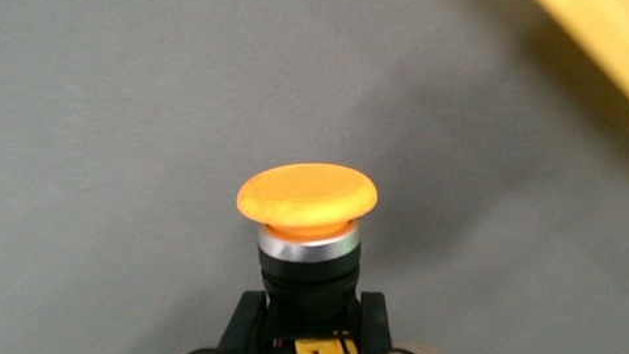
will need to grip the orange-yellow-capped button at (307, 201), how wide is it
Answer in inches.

1.5

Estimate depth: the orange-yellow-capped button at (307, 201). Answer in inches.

5.2

